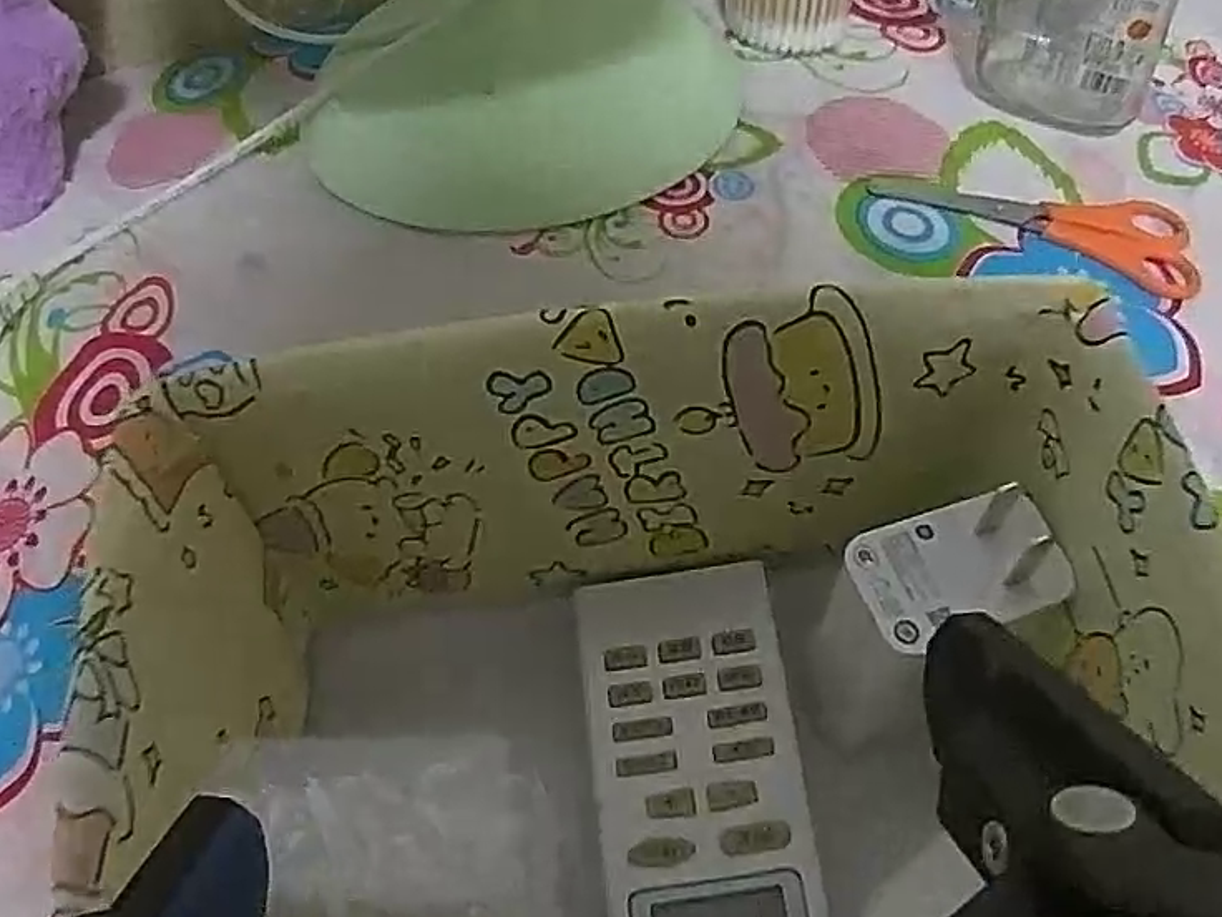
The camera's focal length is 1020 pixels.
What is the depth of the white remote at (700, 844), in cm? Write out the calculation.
True size: about 4.4 cm
Edge pixels: (601, 855), (816, 832)
Size in pixels = sqrt((816 - 601)^2 + (855 - 832)^2) = 216 px
Depth = focal length * true size / size in pixels = 1020 * 4.4 / 216 = 20.8 cm
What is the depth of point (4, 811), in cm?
22.9
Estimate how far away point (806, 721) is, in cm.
23.3
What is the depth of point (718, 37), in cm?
38.5
